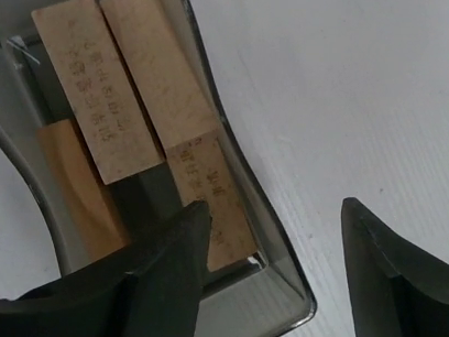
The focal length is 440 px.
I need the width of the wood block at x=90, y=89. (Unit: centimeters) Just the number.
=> 2.5
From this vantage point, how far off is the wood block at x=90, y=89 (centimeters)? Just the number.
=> 17.5
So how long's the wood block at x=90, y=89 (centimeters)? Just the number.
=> 7.5
